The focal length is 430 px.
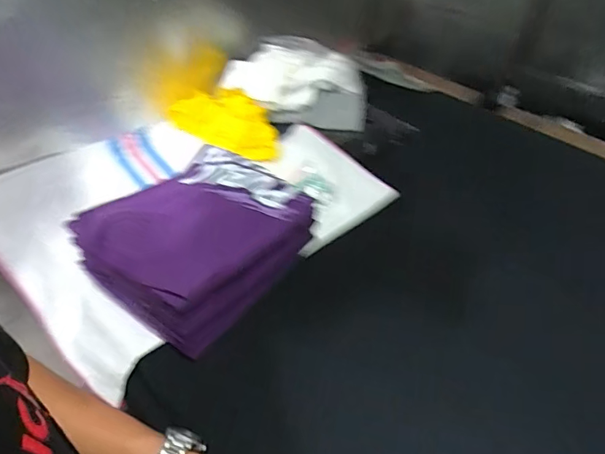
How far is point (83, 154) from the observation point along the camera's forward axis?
3.098 feet

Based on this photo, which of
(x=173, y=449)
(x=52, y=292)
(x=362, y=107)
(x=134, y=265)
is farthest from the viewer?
(x=362, y=107)

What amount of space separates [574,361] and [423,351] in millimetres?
474

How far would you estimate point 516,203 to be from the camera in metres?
0.969

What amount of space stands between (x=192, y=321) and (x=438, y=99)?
823 millimetres

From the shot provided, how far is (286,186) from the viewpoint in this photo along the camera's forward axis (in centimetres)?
77.8

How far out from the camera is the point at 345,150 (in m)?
0.991

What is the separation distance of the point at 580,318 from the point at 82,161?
1192 mm

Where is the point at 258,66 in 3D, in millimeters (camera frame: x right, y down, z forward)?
(-99, -357, 968)

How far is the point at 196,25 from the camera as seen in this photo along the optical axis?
38.43 inches

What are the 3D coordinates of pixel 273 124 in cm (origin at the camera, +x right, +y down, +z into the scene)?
(-6.8, -24.0, 102.0)

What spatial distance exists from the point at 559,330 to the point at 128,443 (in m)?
1.009

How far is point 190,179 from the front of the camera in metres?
0.797

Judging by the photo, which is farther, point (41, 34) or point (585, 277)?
point (585, 277)

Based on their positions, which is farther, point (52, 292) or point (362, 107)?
point (362, 107)

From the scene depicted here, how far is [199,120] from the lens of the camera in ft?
3.422

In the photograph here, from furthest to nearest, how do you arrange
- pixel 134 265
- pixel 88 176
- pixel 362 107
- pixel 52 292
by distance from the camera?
pixel 362 107 > pixel 88 176 > pixel 52 292 > pixel 134 265

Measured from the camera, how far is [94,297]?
76.9 centimetres

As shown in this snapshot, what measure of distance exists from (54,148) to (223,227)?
1.578 feet

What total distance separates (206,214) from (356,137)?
460 mm

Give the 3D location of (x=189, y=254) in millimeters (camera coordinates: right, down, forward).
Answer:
(-173, 42, 669)

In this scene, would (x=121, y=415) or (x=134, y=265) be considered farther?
(x=134, y=265)

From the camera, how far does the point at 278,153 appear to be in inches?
39.10
